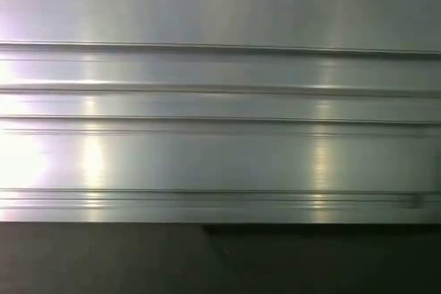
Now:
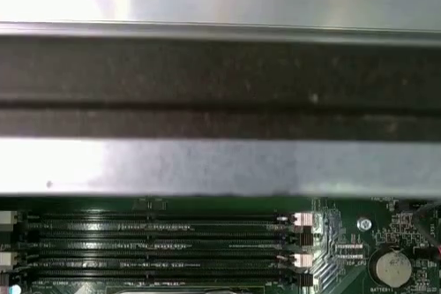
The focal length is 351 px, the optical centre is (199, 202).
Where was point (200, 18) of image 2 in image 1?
[205, 39]
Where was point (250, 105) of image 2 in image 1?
moved
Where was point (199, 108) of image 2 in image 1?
moved
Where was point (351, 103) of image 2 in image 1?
moved
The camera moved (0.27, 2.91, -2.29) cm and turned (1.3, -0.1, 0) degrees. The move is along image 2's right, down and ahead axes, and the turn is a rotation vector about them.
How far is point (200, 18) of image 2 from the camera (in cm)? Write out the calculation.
Match in image 1: (205, 39)
Lens distortion: small
Without the rotation = (205, 39) rotated by (-1.3, 0.1, 0) degrees = (206, 49)
Disparity in y = 49 - 18 = 31 px
Pixels from centre = 49 - 202 = -153 px
Depth = (focal length * move down - pixels from centre * move ahead) / disparity = (351 * 2.91 - (-153) * (-2.29)) / 31 = (1021.41 - 350.37) / 31 = 671.04 / 31 = 21.6 cm
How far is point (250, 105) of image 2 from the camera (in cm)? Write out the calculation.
Match in image 1: it moved, so can't triangulate
Estimated depth ≈ 4.1 cm
